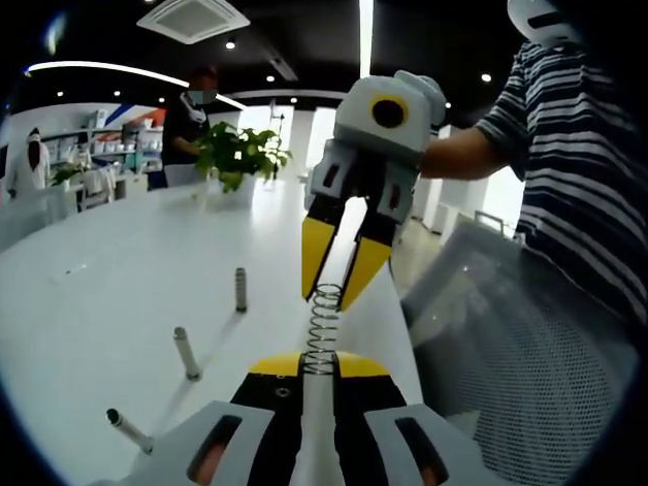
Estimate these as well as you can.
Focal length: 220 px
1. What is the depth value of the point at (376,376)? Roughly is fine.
Approximately 77 millimeters.
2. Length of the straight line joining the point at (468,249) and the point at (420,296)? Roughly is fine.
Roughly 106 millimeters.
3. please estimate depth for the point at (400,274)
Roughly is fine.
Close to 2273 millimeters.
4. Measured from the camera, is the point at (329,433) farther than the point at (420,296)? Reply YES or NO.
NO
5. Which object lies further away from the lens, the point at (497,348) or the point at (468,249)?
I'd go with the point at (468,249).
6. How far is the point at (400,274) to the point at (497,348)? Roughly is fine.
Looks like 2227 millimeters.
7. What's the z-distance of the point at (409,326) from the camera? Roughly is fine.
Close to 313 millimeters.
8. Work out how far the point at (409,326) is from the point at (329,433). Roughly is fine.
It comes to 232 millimeters.
